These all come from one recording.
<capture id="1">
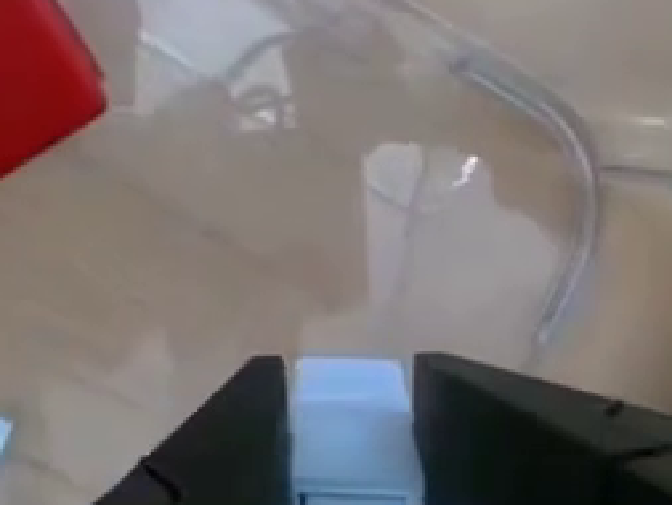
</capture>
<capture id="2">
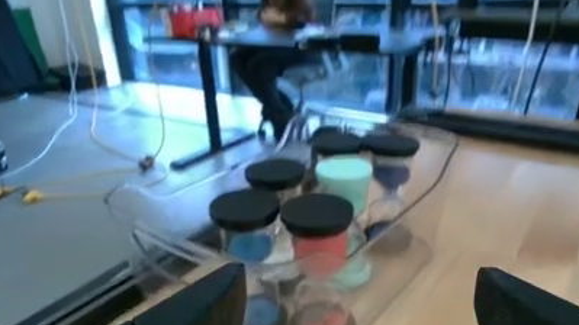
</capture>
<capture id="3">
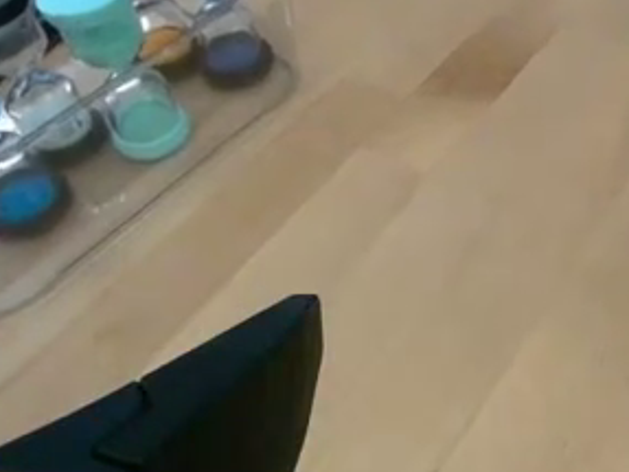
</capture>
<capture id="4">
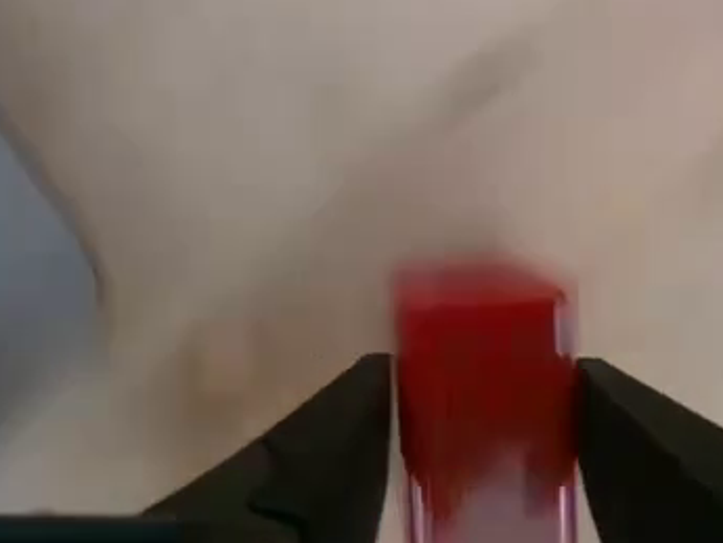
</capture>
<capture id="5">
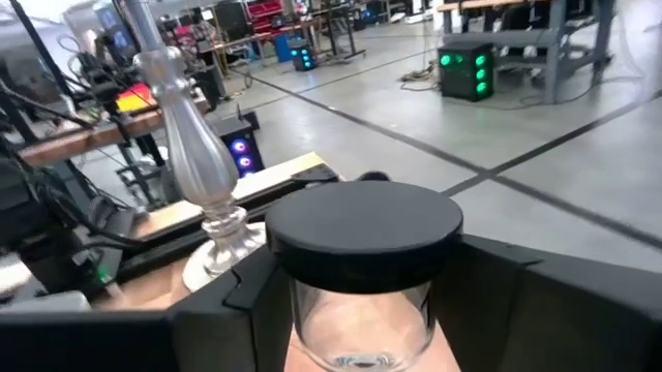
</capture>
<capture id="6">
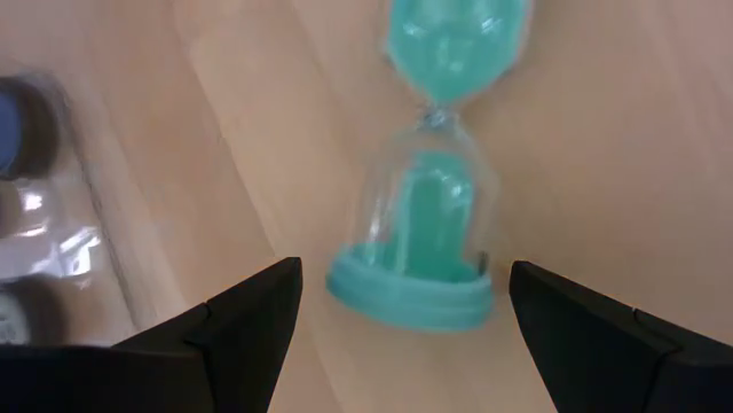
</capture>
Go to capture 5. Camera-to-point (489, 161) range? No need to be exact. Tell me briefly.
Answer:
Somewhere near 2.12 metres.
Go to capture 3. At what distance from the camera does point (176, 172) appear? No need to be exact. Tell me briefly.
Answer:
About 0.42 metres.
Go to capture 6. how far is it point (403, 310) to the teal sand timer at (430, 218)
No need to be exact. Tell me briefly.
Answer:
Approximately 0.03 metres.
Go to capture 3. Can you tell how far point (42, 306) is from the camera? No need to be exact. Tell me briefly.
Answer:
I'd estimate 0.38 metres.
